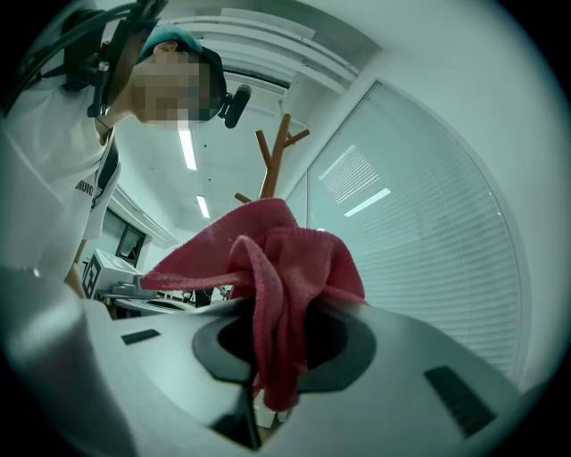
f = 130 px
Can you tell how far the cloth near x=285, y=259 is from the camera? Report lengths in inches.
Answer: About 3.5 in from the camera.
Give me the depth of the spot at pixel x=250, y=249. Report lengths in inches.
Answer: About 3.1 in.
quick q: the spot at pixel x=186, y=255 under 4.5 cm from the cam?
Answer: no
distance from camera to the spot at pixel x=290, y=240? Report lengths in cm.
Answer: The spot at pixel x=290, y=240 sits about 9.2 cm away.
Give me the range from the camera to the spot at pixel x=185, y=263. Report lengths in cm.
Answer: 7.7 cm, roughly.
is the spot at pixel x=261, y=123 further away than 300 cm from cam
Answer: no
